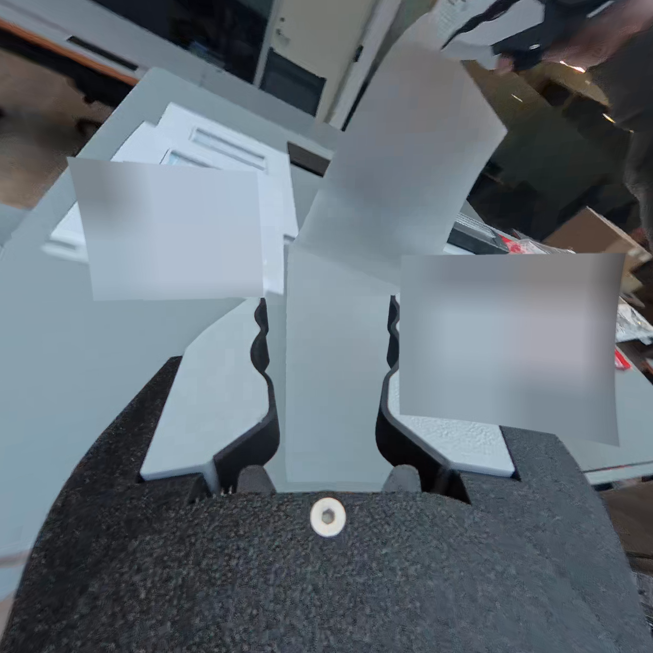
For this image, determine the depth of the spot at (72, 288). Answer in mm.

Maybe 243 mm.

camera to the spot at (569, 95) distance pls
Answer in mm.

Somewhere near 3922 mm.

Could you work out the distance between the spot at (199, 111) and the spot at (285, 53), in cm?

Roughly 380.1 cm in a straight line.

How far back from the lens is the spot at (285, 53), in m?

3.199 m or so.

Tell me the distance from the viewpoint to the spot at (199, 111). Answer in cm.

53.1 cm, roughly.

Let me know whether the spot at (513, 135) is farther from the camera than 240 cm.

yes

